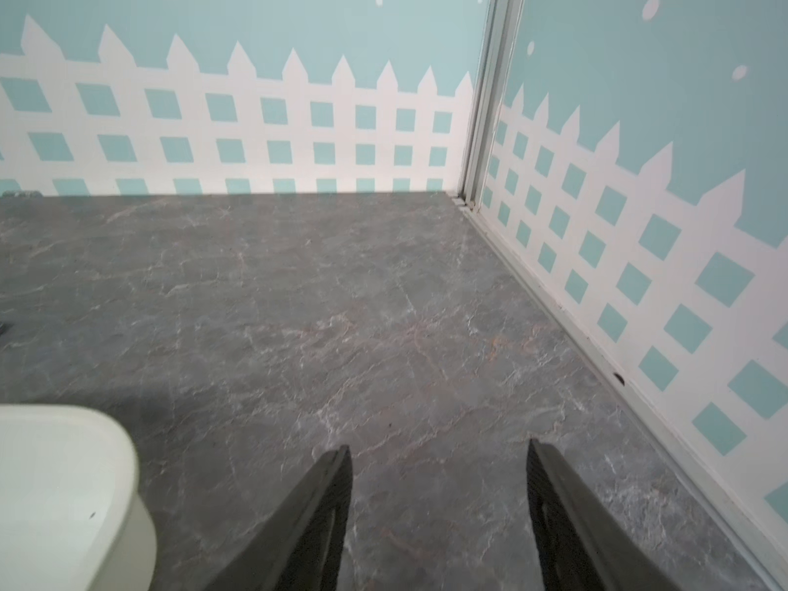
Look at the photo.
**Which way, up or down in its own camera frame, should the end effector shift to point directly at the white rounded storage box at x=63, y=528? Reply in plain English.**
Down, in its own frame.

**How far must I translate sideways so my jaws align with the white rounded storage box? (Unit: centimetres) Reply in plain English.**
17.6 cm to the left, roughly.

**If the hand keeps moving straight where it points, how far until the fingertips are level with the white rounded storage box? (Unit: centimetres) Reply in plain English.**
Looks like 2.7 cm.

